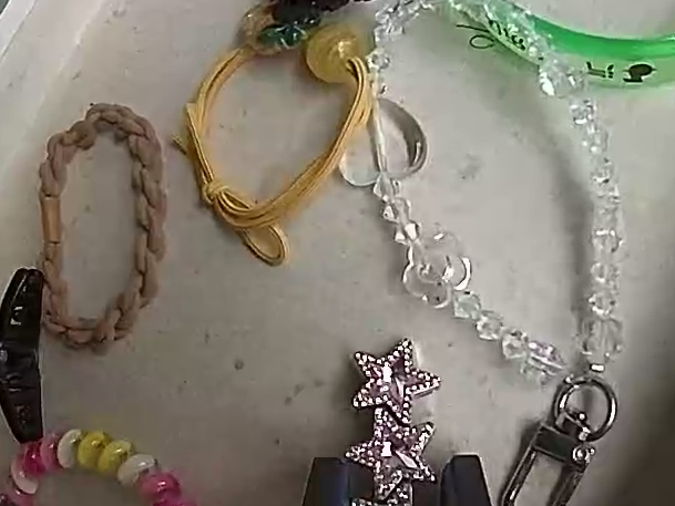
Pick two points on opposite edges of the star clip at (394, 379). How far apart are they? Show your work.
Real size ≈ 1.5 cm
Opposite edges: (364, 379), (441, 381)
Apparent size = sqrt((441 - 364)^2 + (381 - 379)^2) = 77 px
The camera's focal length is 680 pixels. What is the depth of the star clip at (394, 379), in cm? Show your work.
Distance = focal length * real size / apparent size = 680 * 1.5 / 77 = 13.2 cm
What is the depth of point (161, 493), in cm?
14.4
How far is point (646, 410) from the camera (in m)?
0.122
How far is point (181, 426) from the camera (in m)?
0.149
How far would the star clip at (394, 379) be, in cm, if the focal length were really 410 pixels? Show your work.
Distance = focal length * real size / apparent size = 410 * 1.5 / 77 = 8.0 cm
